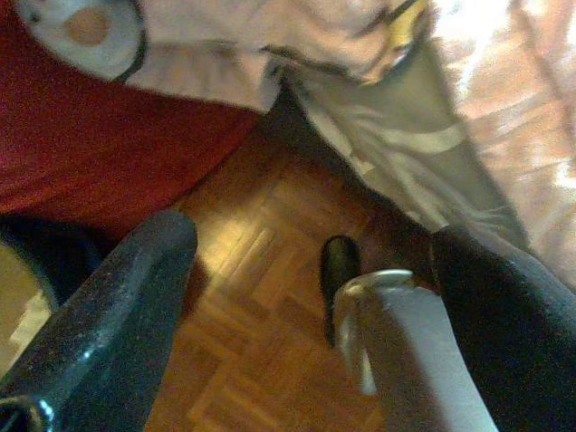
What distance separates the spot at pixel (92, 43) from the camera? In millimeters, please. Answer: Around 245 mm.
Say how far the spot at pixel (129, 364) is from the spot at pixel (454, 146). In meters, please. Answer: Straight line: 0.240 m.
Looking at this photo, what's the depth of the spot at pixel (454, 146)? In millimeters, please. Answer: Roughly 244 mm.
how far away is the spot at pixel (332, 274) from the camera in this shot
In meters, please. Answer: The spot at pixel (332, 274) sits about 0.610 m away.
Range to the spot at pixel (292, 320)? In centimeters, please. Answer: I'd estimate 63.2 cm.
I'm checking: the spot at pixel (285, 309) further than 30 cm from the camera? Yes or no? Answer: yes
